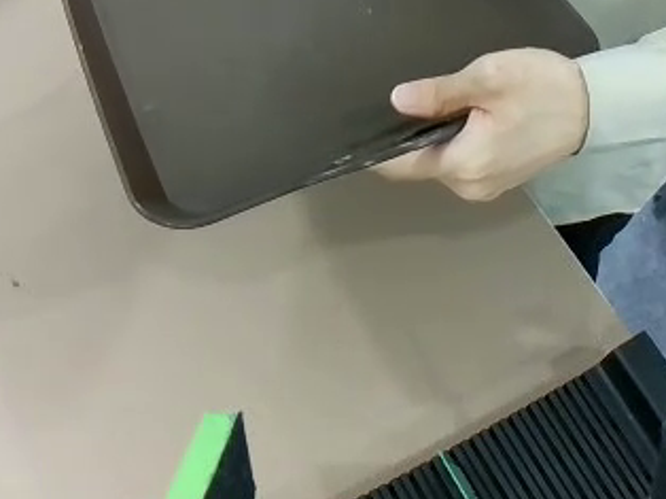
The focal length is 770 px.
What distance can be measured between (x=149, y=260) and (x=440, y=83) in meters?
0.307

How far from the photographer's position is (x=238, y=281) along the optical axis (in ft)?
1.927

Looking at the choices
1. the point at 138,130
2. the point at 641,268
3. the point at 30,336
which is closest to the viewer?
the point at 138,130

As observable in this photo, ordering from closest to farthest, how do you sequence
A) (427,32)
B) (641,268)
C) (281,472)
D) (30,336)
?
(427,32), (281,472), (30,336), (641,268)

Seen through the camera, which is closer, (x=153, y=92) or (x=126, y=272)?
(x=153, y=92)

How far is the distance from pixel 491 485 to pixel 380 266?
0.618ft

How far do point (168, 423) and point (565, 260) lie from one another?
0.329 metres

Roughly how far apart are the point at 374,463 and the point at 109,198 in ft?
1.013

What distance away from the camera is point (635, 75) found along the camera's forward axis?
394 millimetres

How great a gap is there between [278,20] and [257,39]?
21mm

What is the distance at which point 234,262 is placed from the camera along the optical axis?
59.5 cm

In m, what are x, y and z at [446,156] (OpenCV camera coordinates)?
(0.060, -0.050, 0.402)

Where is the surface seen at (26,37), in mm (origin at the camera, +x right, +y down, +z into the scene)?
(-319, -211, 717)

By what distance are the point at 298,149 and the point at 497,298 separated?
22.8cm

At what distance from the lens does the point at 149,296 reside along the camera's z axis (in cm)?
58.5

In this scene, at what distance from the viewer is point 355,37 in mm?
464

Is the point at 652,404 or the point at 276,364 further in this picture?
the point at 276,364

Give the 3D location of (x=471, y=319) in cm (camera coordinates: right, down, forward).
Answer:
(10.4, 5.3, 56.3)

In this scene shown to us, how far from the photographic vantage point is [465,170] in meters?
0.400

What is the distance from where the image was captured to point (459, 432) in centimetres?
52.5

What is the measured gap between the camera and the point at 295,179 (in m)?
0.388

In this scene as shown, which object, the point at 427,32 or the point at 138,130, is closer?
the point at 138,130

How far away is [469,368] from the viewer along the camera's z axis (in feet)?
1.791
